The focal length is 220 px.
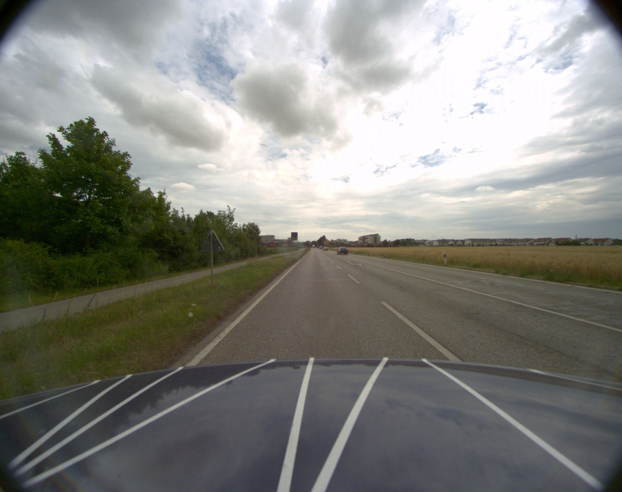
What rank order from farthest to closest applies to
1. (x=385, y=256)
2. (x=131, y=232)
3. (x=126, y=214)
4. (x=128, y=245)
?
(x=385, y=256) → (x=128, y=245) → (x=131, y=232) → (x=126, y=214)

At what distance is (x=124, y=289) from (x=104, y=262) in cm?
189

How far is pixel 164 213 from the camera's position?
670 inches

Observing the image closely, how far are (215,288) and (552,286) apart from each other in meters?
12.2

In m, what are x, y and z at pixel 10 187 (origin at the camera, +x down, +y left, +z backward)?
(-2.64, 13.09, -9.49)

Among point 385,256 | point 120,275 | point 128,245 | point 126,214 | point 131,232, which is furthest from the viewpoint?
point 385,256

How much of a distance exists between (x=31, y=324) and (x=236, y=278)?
6.40 m

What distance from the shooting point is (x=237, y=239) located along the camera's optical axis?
102 feet

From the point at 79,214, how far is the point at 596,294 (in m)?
20.0

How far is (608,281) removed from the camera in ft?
23.5

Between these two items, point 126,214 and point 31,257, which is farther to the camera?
point 126,214

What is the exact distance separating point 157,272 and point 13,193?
270 inches

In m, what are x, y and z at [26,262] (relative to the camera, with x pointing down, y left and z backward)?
(0.46, 9.54, -7.29)

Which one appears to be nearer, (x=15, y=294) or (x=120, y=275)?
(x=15, y=294)

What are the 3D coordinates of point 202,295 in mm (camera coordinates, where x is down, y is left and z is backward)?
(1540, 3565, -7112)

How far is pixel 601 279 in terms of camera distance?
7.29 meters

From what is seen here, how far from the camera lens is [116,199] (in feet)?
37.8

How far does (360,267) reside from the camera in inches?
646

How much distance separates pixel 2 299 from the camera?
714 centimetres

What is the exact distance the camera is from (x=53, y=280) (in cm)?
844

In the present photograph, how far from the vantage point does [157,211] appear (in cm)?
1735

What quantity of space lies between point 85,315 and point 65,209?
8.73 m

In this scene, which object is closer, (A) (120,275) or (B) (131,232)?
(A) (120,275)
